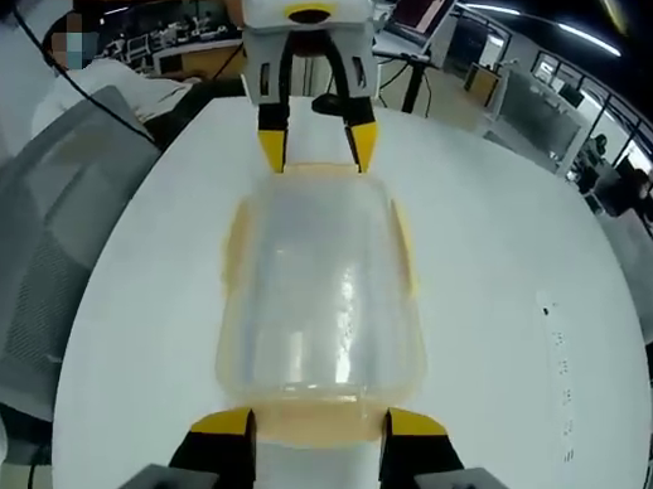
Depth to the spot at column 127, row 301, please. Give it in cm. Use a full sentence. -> The spot at column 127, row 301 is at a depth of 21.1cm.
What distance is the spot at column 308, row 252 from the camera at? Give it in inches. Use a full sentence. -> From the lens, the spot at column 308, row 252 is about 9.4in away.
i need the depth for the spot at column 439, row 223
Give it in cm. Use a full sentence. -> In this image, the depth of the spot at column 439, row 223 is roughly 33.3cm.
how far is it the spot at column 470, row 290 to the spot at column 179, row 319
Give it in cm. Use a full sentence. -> Measured point to point, the spot at column 470, row 290 and the spot at column 179, row 319 are 31.0cm apart.
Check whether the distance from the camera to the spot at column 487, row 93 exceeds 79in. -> Yep.
